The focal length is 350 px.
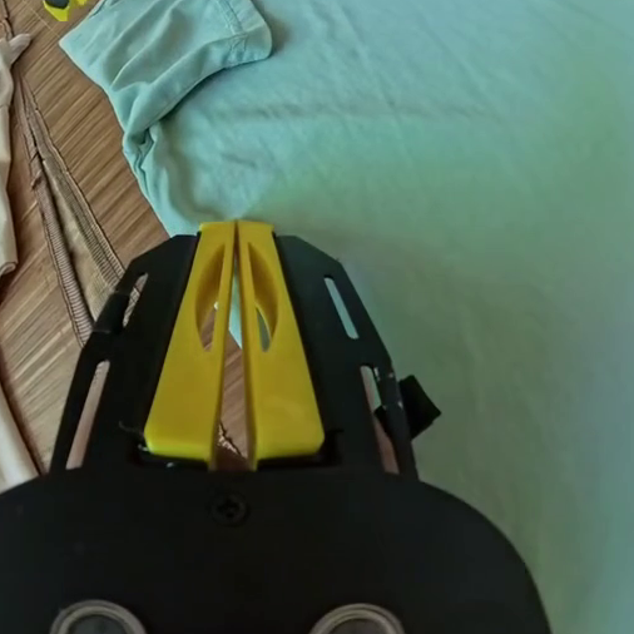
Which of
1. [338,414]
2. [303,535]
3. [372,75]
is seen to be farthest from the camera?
[372,75]

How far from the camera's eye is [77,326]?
0.205 m

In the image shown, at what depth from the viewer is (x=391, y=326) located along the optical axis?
0.167m

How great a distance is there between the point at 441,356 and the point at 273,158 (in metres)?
0.141

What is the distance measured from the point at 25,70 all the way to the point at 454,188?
54.5 cm

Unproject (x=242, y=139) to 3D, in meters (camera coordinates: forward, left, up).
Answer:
(0.199, 0.044, 0.110)

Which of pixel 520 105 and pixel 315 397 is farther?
pixel 520 105

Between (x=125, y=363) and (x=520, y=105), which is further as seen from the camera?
(x=520, y=105)

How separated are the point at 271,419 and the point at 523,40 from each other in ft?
0.874

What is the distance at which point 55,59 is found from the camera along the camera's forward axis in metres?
0.275

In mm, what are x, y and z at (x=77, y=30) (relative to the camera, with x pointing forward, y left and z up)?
(251, 267, 325)

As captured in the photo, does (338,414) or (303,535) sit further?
(338,414)

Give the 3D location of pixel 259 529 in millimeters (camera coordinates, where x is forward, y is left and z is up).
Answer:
(52, 7, -34)

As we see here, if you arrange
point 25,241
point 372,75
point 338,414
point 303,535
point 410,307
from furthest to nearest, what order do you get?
1. point 25,241
2. point 372,75
3. point 410,307
4. point 338,414
5. point 303,535

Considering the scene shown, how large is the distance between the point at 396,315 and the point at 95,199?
0.735ft

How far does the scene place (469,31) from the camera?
0.181 meters

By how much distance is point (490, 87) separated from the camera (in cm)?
17.4

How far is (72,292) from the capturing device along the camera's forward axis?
0.210 metres

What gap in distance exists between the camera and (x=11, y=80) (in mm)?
275

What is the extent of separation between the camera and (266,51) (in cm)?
20.4

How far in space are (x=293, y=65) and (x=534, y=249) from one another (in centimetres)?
18.9

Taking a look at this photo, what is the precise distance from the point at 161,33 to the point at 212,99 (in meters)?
0.116

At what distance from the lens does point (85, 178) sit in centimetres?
22.5
